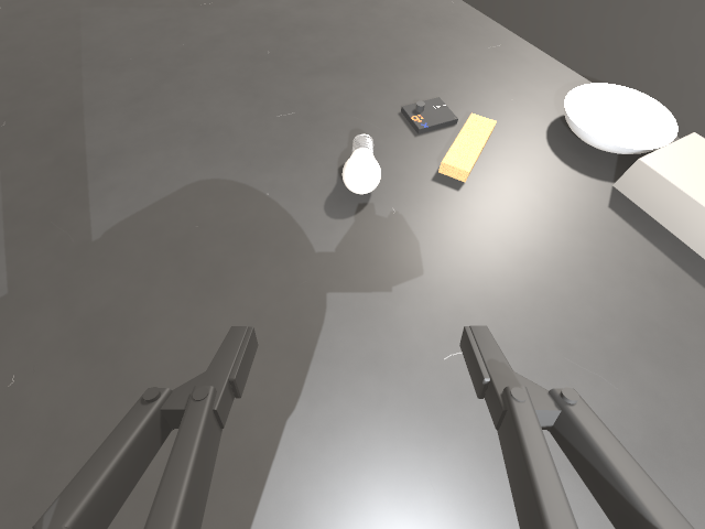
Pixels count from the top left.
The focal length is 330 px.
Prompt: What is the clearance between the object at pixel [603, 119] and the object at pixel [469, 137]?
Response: 8 cm.

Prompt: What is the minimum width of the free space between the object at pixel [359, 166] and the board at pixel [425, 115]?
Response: 8 cm.

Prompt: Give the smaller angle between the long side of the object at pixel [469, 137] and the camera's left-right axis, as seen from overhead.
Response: 60 deg.

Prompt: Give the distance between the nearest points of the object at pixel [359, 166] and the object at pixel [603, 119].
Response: 25 cm.

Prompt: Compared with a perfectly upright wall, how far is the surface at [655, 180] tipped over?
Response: 1 deg.

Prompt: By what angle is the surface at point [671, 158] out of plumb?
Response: 90 deg.

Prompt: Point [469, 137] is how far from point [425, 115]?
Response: 7 cm.

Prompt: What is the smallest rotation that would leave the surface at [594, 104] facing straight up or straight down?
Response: 36 deg.

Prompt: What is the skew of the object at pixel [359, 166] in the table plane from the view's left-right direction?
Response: 87 deg.

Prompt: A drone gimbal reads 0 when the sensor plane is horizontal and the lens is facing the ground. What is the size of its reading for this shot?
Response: 30 deg.

